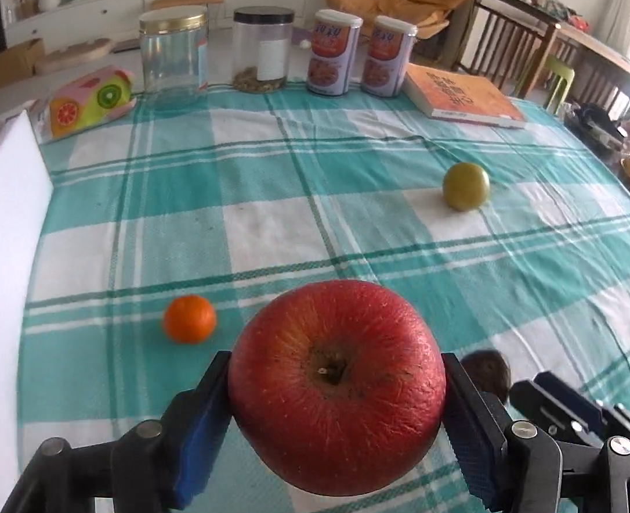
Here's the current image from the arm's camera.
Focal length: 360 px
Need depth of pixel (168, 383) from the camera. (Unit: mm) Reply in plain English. Around 207 millimetres.
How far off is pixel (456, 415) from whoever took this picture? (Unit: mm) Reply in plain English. Pixel (456, 415) sits about 86 millimetres away.
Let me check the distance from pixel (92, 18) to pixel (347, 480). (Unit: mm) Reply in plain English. Roughly 2897 millimetres in a straight line.
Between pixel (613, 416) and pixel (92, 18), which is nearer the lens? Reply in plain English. Pixel (613, 416), by the look of it.
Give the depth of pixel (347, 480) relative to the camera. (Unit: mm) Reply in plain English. Looks like 79 millimetres.
